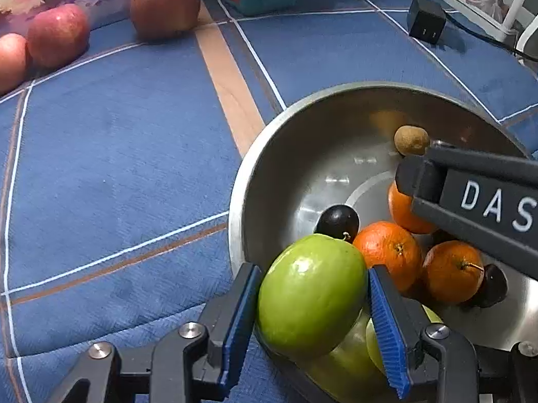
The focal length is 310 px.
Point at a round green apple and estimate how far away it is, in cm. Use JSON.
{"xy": [314, 288], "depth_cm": 9.6}
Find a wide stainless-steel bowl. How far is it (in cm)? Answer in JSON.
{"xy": [328, 150], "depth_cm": 20.9}
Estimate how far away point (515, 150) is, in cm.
20.7
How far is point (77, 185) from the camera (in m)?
0.17
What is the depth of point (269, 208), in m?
0.17
